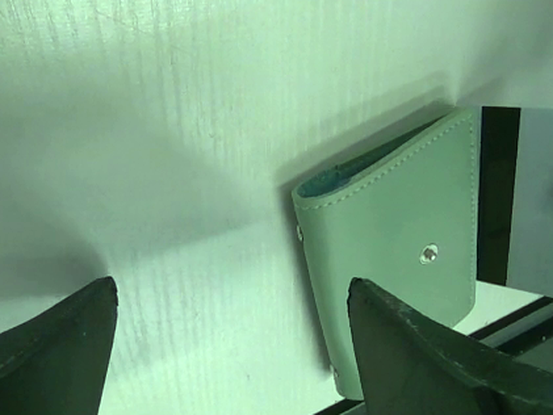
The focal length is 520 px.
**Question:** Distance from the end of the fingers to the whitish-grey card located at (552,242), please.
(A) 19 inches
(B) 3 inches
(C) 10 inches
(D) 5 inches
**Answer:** (D) 5 inches

